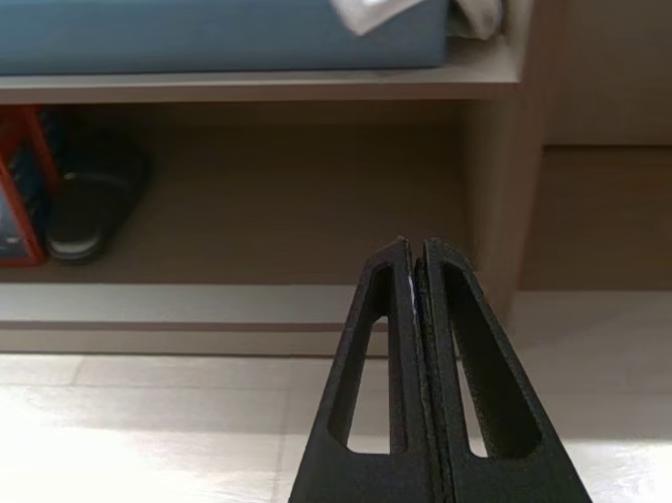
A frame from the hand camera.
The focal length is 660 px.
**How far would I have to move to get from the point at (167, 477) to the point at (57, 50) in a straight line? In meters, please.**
0.51 meters

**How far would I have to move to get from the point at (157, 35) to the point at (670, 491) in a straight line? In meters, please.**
0.77 meters

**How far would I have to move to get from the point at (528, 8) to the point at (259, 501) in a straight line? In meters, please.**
0.62 meters

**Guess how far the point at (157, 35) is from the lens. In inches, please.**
26 inches

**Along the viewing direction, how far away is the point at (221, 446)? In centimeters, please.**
85 centimeters

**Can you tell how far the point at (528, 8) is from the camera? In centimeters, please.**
60 centimeters

